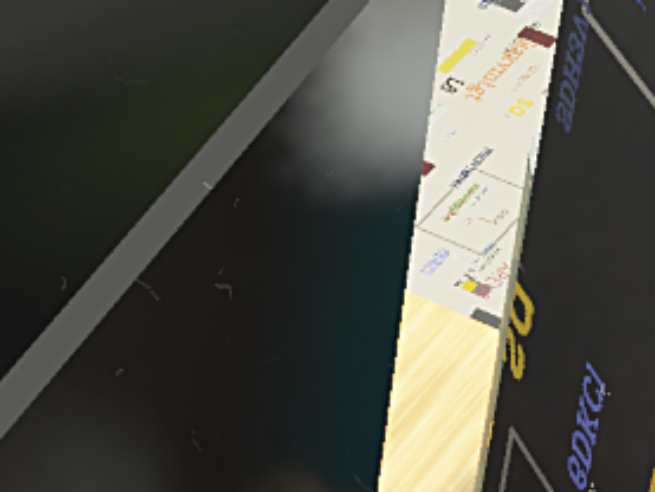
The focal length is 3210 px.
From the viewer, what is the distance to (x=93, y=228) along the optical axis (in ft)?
2.27

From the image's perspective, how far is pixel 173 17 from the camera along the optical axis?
651 millimetres

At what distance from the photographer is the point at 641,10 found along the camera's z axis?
587mm

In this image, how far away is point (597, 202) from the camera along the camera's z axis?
0.62 m
